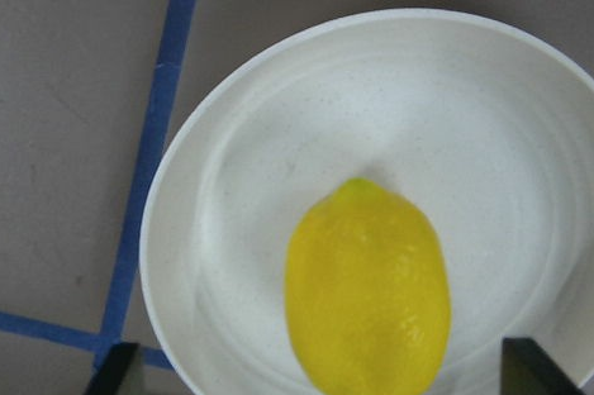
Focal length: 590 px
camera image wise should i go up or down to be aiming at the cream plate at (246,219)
Up

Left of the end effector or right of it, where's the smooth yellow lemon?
Right

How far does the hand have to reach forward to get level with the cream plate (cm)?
Approx. 9.1 cm

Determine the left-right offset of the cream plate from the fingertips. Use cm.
2.5 cm left

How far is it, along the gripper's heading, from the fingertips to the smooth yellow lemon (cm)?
Approx. 3.3 cm

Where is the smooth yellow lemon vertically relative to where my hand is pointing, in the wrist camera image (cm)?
0.6 cm up

